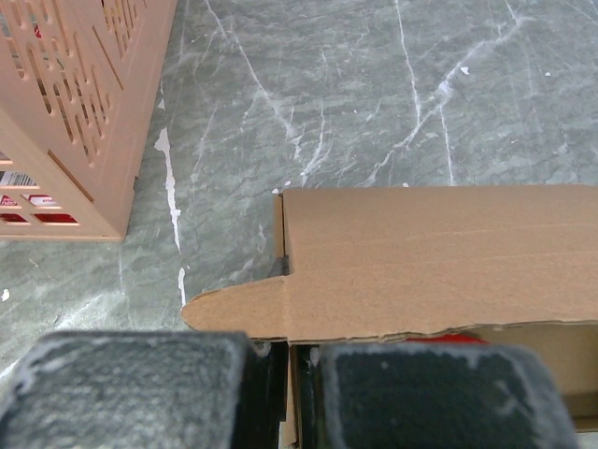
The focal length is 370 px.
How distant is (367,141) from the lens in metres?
0.278

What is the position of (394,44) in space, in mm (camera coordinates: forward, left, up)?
(329, -88, 165)

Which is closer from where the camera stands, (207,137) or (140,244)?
(140,244)

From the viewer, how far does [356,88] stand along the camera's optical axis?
302mm

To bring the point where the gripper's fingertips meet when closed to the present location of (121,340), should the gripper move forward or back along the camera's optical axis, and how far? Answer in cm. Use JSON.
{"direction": "back", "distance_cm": 11.5}

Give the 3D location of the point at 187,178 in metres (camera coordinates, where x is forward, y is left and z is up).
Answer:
(0.254, 0.077, 0.034)

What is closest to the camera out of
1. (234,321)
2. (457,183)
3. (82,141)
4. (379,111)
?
(234,321)

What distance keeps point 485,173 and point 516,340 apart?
12.2 centimetres

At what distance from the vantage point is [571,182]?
0.272 meters

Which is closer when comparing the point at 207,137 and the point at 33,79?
the point at 33,79

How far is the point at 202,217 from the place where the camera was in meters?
0.242

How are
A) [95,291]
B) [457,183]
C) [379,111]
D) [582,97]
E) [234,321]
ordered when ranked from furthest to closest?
[582,97] → [379,111] → [457,183] → [95,291] → [234,321]

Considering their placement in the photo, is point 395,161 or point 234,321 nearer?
point 234,321

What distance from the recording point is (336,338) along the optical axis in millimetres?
74

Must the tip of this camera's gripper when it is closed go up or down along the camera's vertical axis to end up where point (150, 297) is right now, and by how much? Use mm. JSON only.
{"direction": "down", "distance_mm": 23}

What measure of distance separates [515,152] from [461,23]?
0.154m

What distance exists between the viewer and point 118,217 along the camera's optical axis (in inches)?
8.72

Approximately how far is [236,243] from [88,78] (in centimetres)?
12.1

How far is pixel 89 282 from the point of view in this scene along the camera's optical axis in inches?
8.58

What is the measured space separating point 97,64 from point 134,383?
0.699 ft

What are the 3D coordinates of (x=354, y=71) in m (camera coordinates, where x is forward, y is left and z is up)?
(0.310, -0.048, 0.132)

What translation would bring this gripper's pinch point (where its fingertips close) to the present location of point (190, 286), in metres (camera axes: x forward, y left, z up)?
(0.071, 0.066, -0.017)

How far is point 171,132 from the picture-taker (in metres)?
0.271

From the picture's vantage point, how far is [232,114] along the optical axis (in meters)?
0.282

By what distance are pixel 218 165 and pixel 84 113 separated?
92 mm

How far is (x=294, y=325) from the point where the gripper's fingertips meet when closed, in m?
0.070

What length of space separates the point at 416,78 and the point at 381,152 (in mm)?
90
